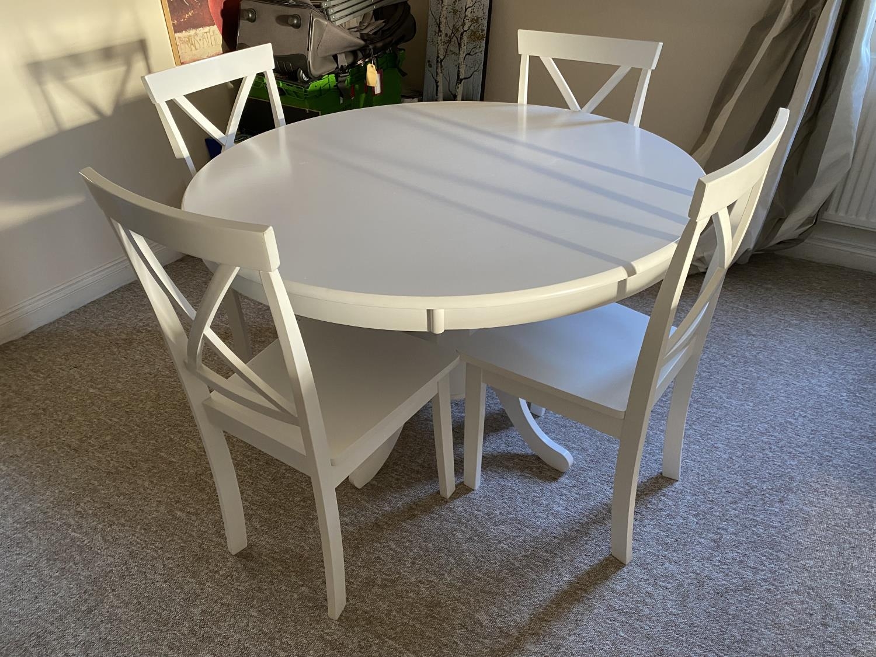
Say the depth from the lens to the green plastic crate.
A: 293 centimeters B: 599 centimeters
A
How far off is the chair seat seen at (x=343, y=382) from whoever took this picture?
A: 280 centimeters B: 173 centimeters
B
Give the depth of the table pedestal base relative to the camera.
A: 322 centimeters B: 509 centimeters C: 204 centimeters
C
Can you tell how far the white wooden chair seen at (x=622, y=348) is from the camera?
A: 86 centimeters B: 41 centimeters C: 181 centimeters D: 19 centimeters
C
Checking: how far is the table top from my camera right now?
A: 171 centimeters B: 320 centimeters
A
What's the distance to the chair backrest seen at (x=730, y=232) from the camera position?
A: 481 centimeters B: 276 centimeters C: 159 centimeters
C
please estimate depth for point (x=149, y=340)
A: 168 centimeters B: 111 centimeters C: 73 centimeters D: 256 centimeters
D
